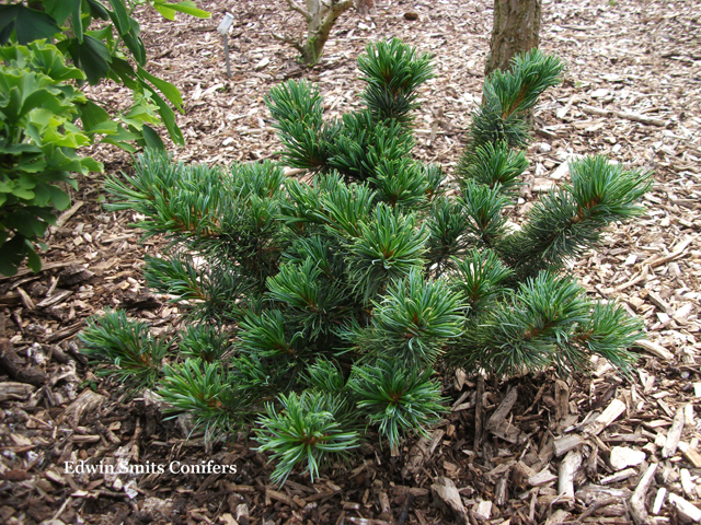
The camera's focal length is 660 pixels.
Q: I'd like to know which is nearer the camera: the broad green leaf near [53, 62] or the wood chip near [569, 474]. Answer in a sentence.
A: The broad green leaf is closer to the camera.
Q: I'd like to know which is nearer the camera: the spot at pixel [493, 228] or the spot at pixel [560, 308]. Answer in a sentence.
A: The spot at pixel [560, 308] is closer to the camera.
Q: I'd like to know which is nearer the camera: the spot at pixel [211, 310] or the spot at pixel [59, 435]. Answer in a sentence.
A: The spot at pixel [211, 310] is closer to the camera.
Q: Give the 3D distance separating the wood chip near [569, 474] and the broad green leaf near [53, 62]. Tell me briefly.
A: Estimated: 28.7 inches.
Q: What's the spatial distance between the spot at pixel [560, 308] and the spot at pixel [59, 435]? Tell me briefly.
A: 25.0 inches
